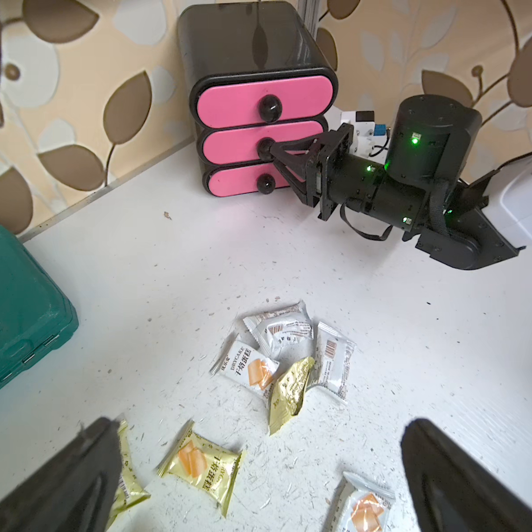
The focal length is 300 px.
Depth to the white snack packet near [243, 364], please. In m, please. 0.347 m
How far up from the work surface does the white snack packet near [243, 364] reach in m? 0.024 m
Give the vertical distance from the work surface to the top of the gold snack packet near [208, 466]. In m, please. 0.021 m
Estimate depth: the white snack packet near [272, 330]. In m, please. 0.362 m
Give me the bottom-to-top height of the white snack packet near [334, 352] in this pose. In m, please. 0.022 m
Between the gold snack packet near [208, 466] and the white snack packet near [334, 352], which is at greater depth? the white snack packet
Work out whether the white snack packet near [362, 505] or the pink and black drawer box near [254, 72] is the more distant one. the pink and black drawer box
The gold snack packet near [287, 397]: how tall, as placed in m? 0.037 m
